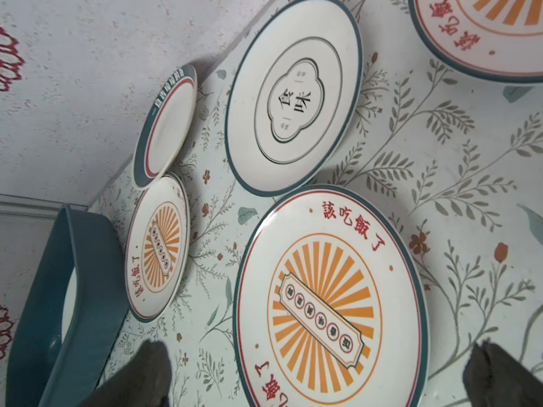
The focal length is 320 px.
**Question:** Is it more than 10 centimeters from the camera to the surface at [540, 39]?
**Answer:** Yes

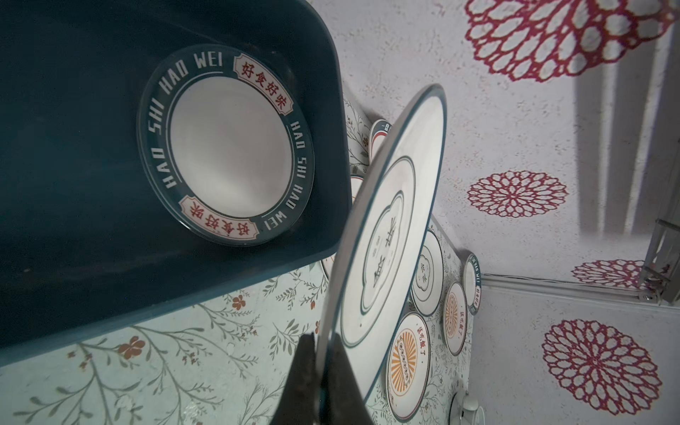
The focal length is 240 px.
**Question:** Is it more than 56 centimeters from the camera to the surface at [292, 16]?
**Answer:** No

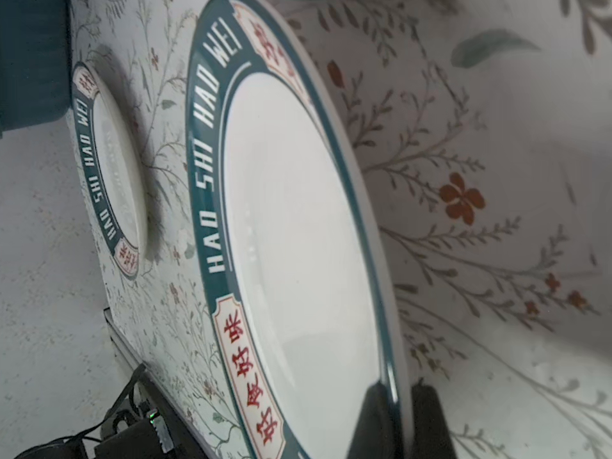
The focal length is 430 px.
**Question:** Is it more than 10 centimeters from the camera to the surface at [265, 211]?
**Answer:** Yes

